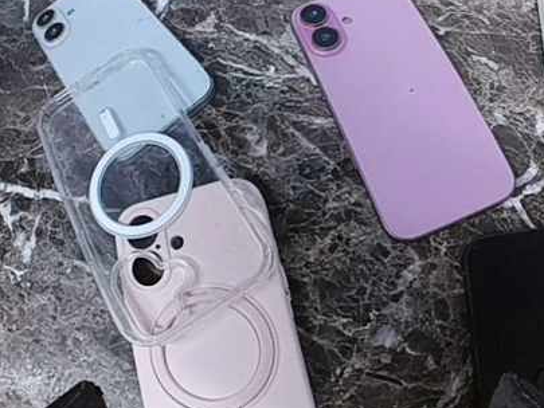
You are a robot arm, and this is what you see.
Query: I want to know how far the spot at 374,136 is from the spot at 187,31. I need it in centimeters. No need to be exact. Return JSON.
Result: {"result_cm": 13}
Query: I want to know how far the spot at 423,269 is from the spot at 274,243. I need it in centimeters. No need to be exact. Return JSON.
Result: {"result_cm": 7}
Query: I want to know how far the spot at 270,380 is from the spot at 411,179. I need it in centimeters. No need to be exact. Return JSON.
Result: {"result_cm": 11}
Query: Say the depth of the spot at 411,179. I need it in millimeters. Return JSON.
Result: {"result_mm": 208}
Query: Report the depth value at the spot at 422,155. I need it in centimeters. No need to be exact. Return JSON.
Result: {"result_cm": 21}
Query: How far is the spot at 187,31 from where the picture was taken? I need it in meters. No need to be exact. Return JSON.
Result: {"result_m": 0.26}
